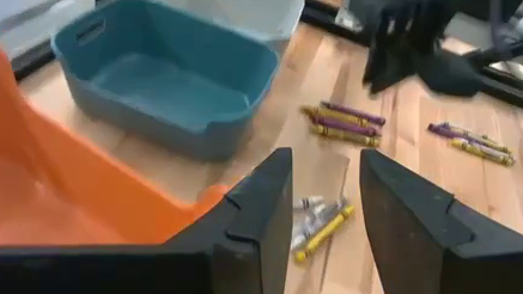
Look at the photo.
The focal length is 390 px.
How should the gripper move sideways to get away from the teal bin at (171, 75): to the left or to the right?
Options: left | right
right
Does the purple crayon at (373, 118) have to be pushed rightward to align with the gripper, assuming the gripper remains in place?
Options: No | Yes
No
